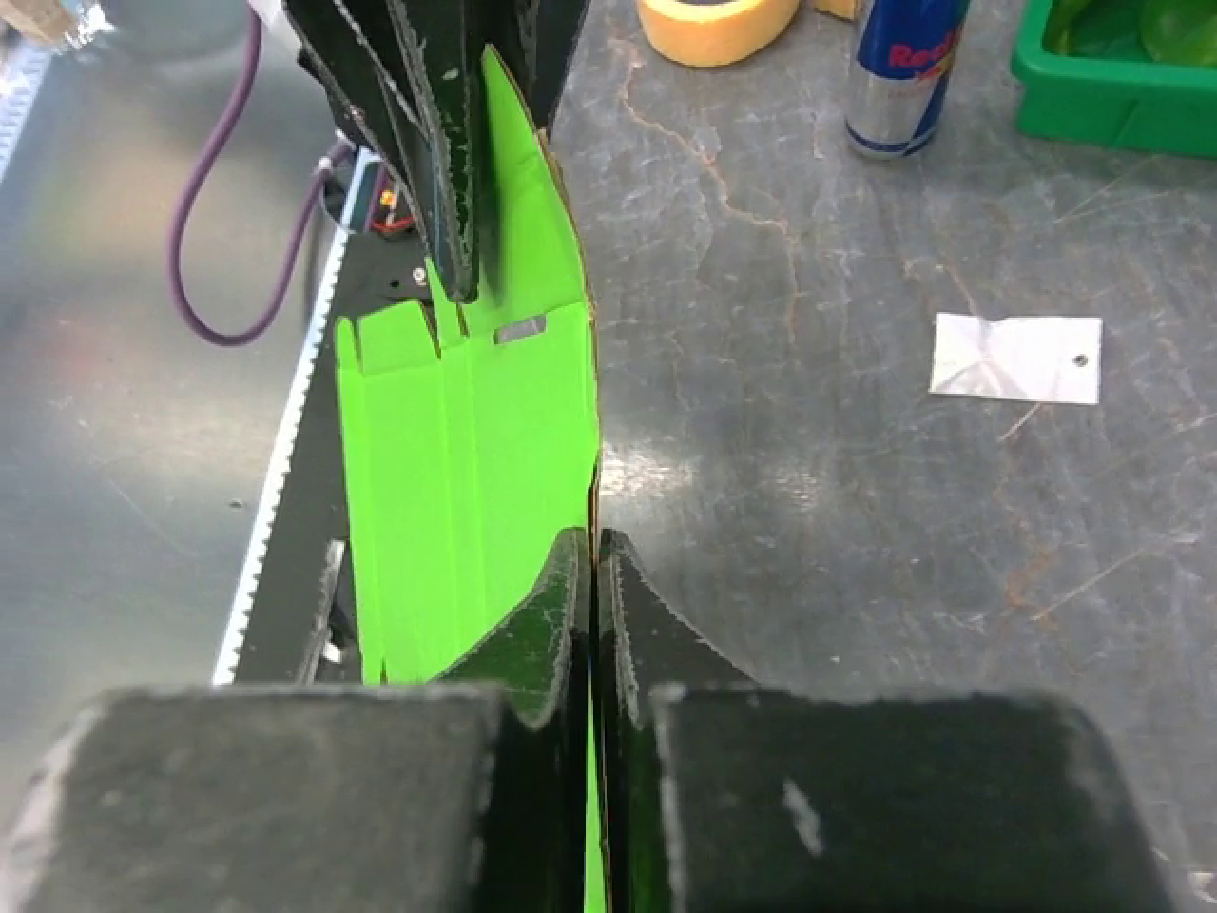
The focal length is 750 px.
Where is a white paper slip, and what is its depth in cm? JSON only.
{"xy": [1033, 360], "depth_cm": 37.7}
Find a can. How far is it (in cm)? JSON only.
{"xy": [906, 38], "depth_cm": 34.7}
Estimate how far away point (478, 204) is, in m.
0.157
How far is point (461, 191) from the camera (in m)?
0.151
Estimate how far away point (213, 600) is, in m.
0.451
